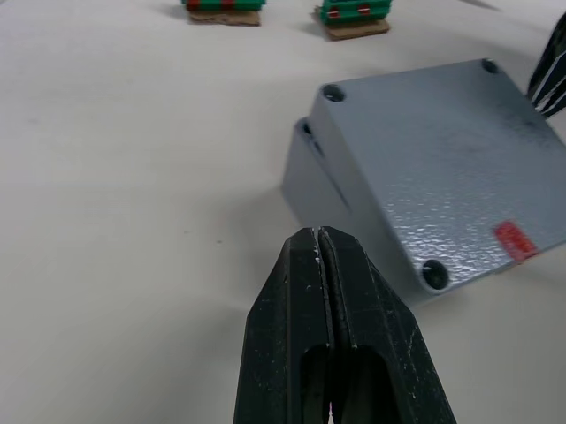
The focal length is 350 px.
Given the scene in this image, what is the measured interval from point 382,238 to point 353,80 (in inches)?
2.14

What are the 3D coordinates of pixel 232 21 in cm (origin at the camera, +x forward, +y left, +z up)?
(19.9, 2.9, 10.8)

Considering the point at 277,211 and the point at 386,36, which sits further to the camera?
the point at 386,36

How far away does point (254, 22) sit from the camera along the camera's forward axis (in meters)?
0.203

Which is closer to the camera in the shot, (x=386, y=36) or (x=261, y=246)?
(x=261, y=246)

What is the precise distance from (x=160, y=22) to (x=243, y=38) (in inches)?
1.83

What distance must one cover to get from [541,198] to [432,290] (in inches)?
2.10

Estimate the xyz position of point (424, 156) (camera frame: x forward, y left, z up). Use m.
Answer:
(0.106, -0.044, 0.016)

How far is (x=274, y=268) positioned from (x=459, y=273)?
0.049 meters

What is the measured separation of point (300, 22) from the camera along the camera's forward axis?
0.701 ft

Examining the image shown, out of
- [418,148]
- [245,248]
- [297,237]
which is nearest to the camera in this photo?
[297,237]

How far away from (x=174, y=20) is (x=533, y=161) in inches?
7.42

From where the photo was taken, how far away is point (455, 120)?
0.116m

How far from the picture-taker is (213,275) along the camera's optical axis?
130 millimetres

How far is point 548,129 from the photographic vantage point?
122 millimetres

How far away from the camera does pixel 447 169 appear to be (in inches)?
4.15

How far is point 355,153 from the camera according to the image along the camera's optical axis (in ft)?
0.335

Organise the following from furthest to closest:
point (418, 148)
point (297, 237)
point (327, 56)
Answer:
point (327, 56)
point (418, 148)
point (297, 237)

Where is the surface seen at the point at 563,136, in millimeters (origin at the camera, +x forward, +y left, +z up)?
(207, -170, 44)

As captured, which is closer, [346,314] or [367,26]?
[346,314]

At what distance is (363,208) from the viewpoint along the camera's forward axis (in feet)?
0.338

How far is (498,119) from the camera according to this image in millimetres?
120

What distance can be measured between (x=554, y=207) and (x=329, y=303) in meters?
0.087
